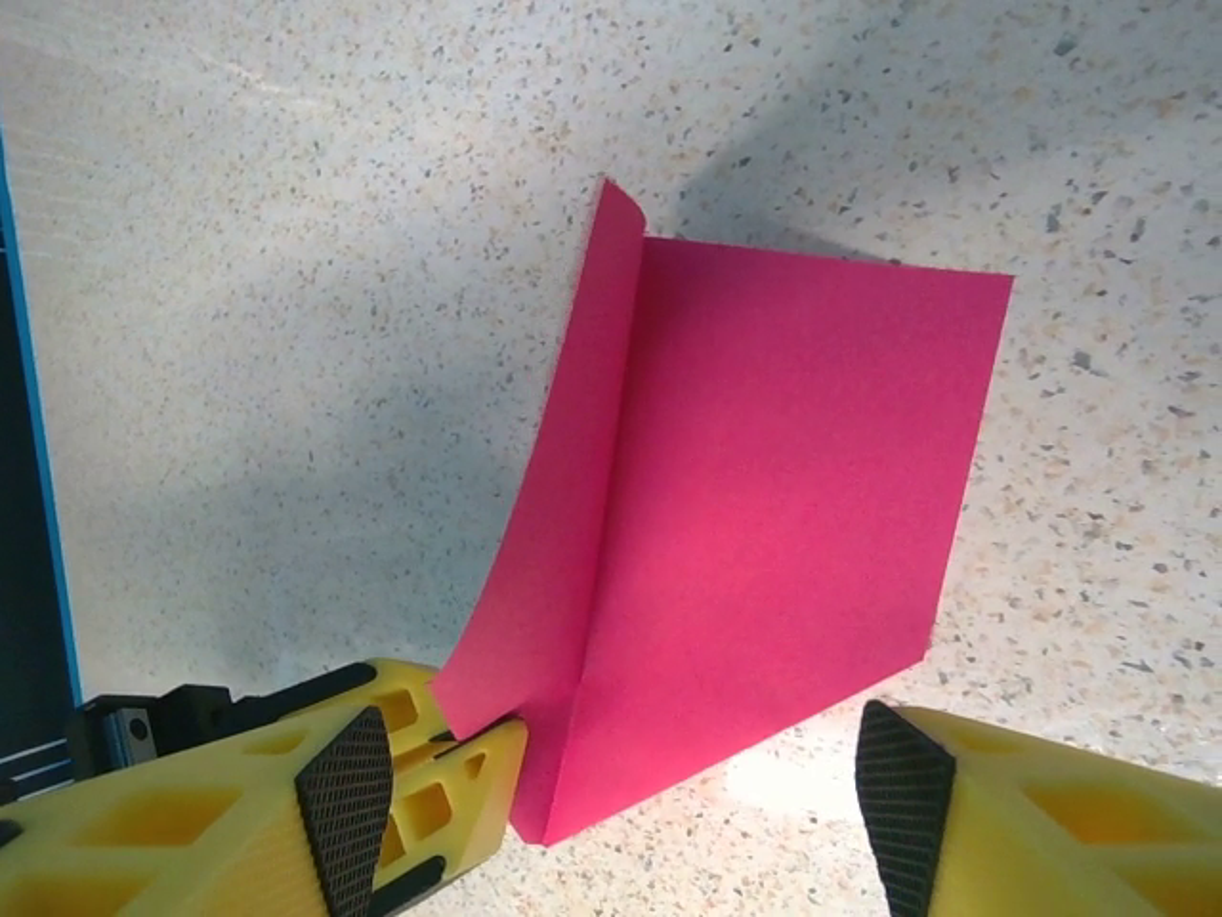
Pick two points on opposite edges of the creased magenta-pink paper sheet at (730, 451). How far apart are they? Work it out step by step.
Physical size ~ 17.6 cm
Edges: (650, 795), (777, 253)
Size in pixels = sqrt((777 - 650)**2 + (795 - 253)**2) = 557 px
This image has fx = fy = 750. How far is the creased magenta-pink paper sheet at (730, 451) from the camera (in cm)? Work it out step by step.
Distance = focal length * physical size / size in pixels = 750 * 17.6 / 557 = 23.7 cm
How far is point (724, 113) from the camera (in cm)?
21.0
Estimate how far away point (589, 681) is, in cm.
24.9
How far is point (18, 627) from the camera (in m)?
0.61
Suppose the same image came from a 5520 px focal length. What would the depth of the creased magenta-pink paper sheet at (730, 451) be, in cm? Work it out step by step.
Distance = focal length * physical size / size in pixels = 5520 * 17.6 / 557 = 174.4 cm
